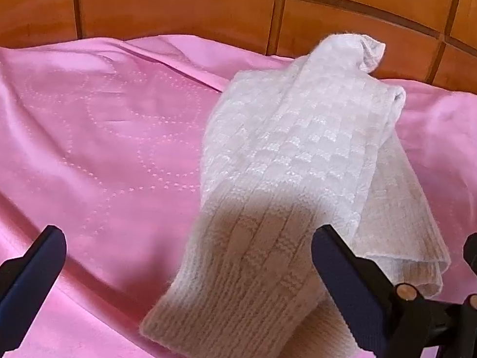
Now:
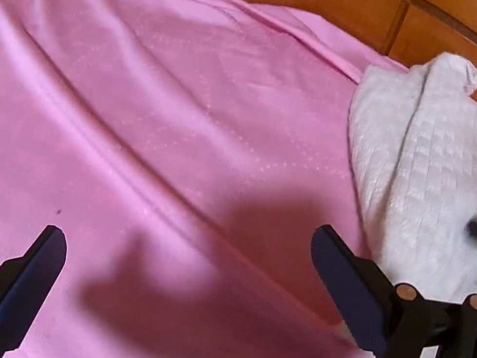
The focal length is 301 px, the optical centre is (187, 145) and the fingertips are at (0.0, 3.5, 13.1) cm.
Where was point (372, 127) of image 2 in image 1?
[218, 136]
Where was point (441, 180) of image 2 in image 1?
[286, 175]
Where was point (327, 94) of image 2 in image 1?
[186, 113]
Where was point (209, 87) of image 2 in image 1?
[72, 134]
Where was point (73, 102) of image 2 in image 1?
out of view
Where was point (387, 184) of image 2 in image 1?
[214, 191]
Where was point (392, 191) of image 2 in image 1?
[215, 197]
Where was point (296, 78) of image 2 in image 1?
[156, 106]
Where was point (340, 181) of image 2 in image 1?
[189, 195]
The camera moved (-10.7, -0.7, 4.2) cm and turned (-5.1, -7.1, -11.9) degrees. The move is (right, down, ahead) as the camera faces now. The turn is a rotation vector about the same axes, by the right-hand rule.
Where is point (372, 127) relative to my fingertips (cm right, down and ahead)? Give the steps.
In image 1: (218, 136)
Lens distortion: too large to triangulate
Depth ≈ 25.5 cm
Right of the camera ≈ 18.2 cm
Down from the camera ≈ -1.7 cm
From the fingertips = (right, down, depth) - fingertips = (18.2, -1.7, 25.5) - (0.0, 3.5, 13.1) = (18.2, -5.2, 12.4) cm
Between the fingers? no
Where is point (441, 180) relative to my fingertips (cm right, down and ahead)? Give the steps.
In image 1: (286, 175)
Lens distortion: too large to triangulate
Depth ≈ 18.4 cm
Right of the camera ≈ 21.4 cm
Down from the camera ≈ 3.0 cm
From the fingertips = (right, down, depth) - fingertips = (21.4, 3.0, 18.4) - (0.0, 3.5, 13.1) = (21.4, -0.5, 5.3) cm
Between the fingers? no
